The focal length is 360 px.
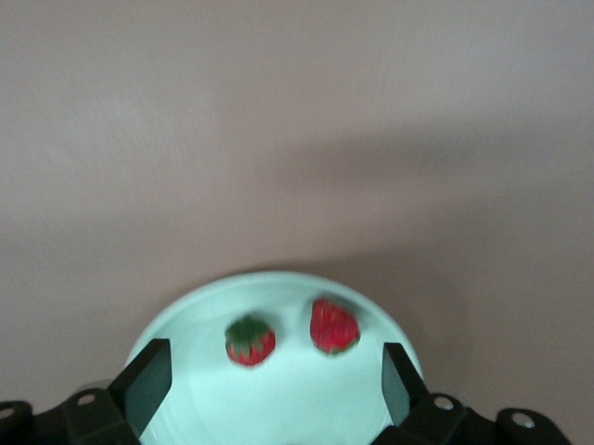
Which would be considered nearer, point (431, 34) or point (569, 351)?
point (431, 34)

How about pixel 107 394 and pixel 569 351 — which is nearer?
pixel 107 394

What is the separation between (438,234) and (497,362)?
0.373 ft

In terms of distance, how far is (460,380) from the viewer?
10.52 inches

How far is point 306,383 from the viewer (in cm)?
25.5

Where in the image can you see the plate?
(195, 408)

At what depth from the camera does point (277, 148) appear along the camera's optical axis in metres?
0.222

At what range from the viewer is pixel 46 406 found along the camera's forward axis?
25.5cm

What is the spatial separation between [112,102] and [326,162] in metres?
0.132

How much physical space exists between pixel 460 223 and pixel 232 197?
151mm

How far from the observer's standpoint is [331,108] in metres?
0.218

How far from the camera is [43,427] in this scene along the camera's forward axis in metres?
0.099

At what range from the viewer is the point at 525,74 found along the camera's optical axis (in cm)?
22.0

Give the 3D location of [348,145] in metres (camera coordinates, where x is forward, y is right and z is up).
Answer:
(0.224, 0.030, 0.051)

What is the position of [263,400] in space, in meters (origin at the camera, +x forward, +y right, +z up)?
(0.257, -0.026, -0.125)

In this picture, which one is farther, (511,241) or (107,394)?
(511,241)

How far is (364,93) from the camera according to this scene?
0.217 metres

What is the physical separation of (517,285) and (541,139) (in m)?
0.100
